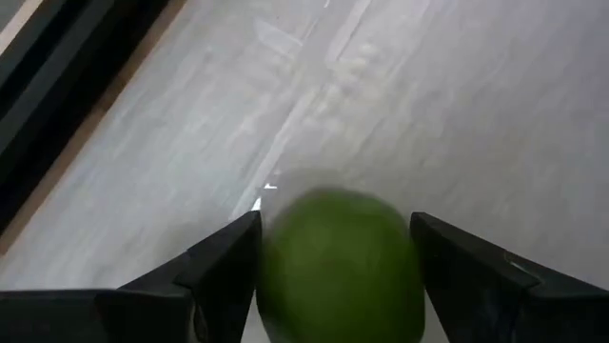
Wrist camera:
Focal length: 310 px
The separation between the fingertips and the round green fruit measures 2.8cm.
